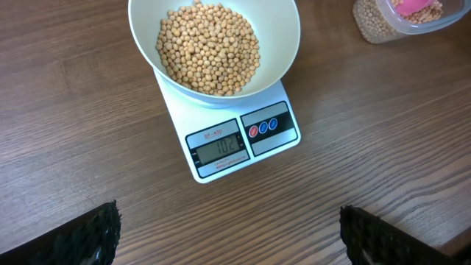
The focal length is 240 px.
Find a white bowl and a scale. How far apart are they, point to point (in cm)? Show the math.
White bowl: pixel (272, 15), depth ≈ 27.7 cm
Scale: pixel (234, 135), depth ≈ 30.0 cm
Offset across the image ≈ 14.7 cm
Depth offset = 30.0 − 27.7 = 2.3 cm
Straight-line distance = √(offset across the image² + depth offset²) = √(14.7² + 2.3²) = 14.9 cm
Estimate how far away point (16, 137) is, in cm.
26.6
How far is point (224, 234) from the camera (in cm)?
29.6
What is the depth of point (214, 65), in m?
0.269
